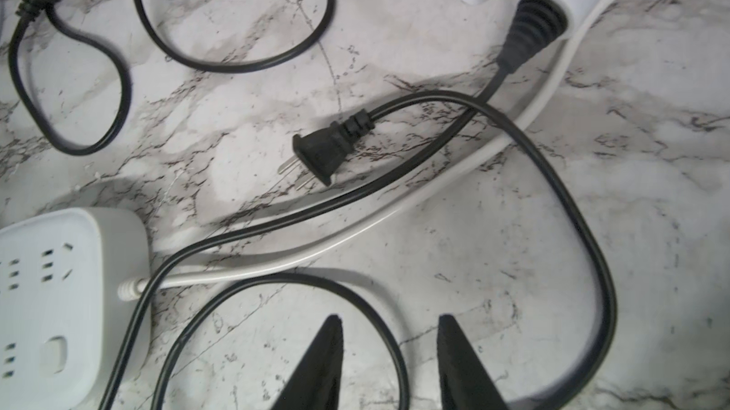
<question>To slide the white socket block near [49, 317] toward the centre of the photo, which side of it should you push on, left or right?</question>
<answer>Left.</answer>
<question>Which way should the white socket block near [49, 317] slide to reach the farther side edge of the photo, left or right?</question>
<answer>Right.</answer>
